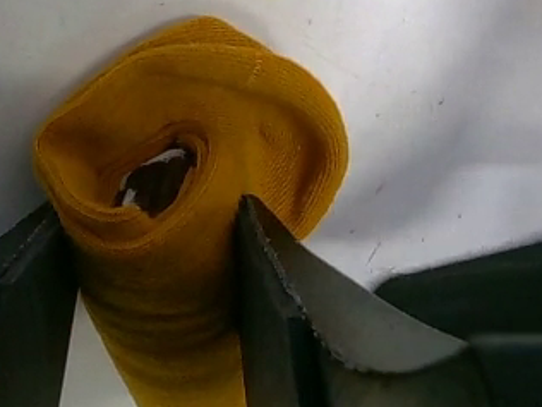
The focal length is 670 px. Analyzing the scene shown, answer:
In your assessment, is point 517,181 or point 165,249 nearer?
point 165,249

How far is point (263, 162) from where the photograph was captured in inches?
6.08

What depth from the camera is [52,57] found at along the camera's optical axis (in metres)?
0.131

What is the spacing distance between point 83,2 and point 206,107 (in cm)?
3.4

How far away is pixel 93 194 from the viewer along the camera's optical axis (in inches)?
5.29

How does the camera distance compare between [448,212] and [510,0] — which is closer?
[510,0]

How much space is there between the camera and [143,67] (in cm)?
13.1

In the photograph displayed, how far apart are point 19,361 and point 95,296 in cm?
3.9

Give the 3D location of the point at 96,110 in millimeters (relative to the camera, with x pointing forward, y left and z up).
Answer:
(132, 35, 19)

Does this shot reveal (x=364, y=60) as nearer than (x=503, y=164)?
Yes

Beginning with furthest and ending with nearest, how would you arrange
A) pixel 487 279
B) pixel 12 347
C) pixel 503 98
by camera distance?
1. pixel 503 98
2. pixel 487 279
3. pixel 12 347

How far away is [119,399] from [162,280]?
7.3 centimetres

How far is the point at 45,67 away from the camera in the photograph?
13.1 centimetres

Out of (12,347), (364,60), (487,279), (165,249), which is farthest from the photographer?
(364,60)

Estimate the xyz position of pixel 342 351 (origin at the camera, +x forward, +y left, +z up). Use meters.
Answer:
(0.069, -0.007, -0.014)

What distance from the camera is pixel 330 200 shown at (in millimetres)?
174

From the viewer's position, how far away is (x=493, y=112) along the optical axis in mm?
292

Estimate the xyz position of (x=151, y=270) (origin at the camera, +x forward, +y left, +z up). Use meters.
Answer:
(0.127, 0.023, -0.013)

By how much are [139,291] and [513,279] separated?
3.74 inches

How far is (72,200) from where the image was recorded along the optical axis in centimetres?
12.3

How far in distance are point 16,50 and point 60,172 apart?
0.026m

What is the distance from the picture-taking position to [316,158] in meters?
0.164

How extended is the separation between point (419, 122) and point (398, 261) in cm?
5.9
